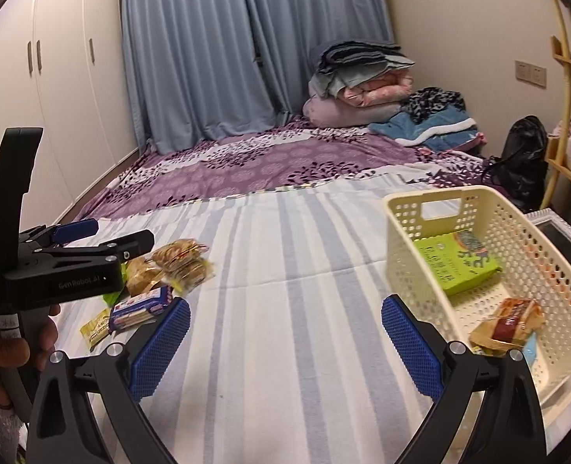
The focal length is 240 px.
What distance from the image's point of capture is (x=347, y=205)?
0.490 m

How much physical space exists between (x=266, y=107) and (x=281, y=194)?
3.009 ft

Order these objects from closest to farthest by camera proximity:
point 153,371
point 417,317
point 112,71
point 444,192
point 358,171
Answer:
point 153,371 < point 417,317 < point 444,192 < point 358,171 < point 112,71

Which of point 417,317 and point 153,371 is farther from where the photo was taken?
point 417,317

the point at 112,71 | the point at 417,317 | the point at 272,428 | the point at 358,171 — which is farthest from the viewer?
the point at 112,71

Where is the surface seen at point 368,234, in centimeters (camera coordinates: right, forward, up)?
(13.7, 38.1, -0.4)

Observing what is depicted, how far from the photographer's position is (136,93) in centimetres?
116.2

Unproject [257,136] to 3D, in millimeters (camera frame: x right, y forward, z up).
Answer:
(-169, 1349, 568)

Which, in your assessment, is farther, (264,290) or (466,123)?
(466,123)

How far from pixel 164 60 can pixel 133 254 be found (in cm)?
159.4

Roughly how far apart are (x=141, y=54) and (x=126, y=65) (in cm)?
12.8

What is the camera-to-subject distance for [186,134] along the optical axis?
136.5cm

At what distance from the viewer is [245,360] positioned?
0.234 metres

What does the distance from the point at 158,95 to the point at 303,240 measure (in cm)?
147.8

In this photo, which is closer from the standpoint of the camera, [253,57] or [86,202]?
[86,202]

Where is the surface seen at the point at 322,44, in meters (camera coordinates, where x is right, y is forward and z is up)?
(0.234, 1.187, 1.196)

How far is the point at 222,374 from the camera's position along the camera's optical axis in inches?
8.67

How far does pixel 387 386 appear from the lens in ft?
0.590

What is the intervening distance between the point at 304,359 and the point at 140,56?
1.766m

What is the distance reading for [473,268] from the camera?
0.228 m

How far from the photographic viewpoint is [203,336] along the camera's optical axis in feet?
0.875

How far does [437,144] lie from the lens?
89.8 cm

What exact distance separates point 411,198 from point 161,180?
1.077m
